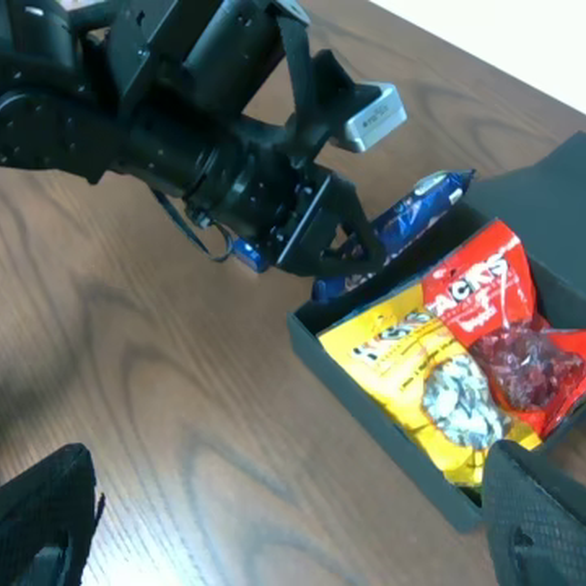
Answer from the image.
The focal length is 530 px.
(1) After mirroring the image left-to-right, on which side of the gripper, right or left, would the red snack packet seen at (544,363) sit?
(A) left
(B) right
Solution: A
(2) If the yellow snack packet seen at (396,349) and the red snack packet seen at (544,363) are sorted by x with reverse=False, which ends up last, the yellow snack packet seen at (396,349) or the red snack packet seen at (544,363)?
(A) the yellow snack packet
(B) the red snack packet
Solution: B
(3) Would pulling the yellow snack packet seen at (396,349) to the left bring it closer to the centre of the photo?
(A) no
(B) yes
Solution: B
